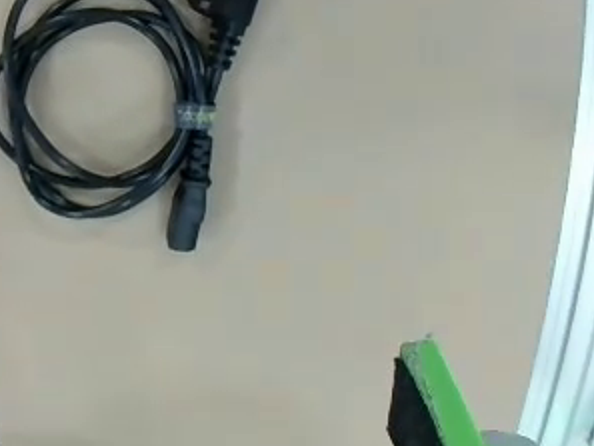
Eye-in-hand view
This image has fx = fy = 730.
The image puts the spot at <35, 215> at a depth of 40 centimetres.
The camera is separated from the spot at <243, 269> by 42 centimetres.
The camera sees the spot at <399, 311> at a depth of 44 centimetres.
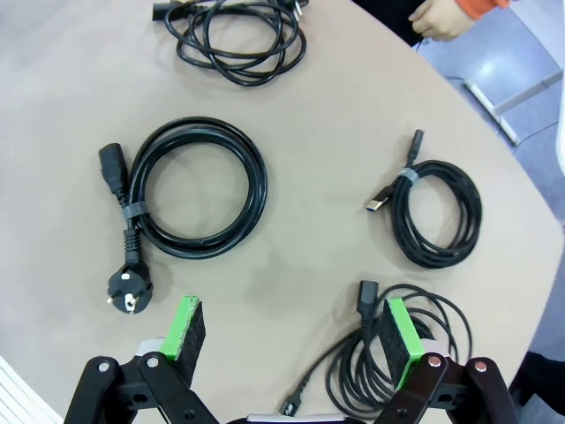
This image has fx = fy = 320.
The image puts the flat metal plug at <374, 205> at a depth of 30 centimetres.
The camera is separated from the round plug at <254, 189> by 28 centimetres.
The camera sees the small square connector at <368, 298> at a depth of 29 centimetres.
